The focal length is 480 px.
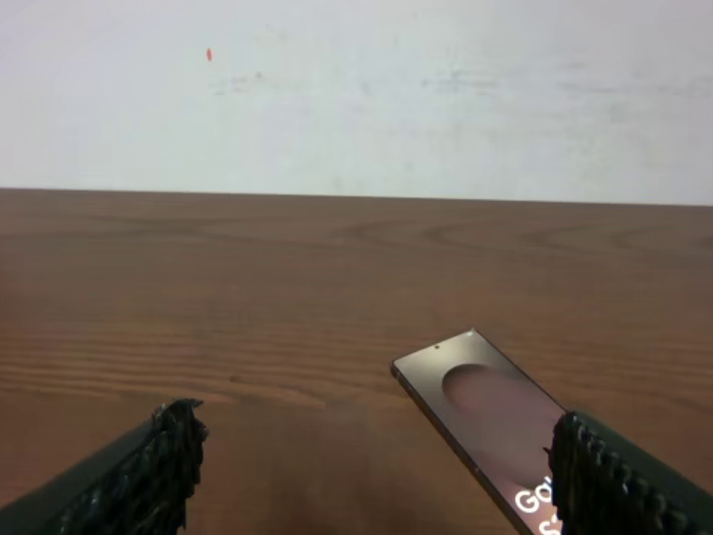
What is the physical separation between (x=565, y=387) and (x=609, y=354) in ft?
0.190

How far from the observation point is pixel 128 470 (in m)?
0.076

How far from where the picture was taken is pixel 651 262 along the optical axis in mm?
479

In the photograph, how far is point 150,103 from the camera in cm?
58.0

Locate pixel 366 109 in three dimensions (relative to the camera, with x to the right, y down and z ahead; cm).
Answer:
(1.2, -18.7, 56.9)

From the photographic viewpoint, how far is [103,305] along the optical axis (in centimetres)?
42.1

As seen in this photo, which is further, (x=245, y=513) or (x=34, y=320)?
(x=34, y=320)

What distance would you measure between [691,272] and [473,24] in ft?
1.128

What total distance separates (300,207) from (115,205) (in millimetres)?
225

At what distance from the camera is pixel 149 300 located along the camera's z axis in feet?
1.392

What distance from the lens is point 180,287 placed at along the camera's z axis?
1.451 feet

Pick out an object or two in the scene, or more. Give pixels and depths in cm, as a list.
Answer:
- pale wall (373,89): 55.8 cm

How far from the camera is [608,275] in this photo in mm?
457

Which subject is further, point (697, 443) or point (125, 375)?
point (125, 375)

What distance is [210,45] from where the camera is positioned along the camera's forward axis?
54.4 cm

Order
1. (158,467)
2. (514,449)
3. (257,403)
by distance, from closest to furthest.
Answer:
(158,467)
(514,449)
(257,403)

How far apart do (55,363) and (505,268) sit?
388 millimetres

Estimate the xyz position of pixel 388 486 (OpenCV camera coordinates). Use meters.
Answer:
(0.018, 0.123, 0.270)
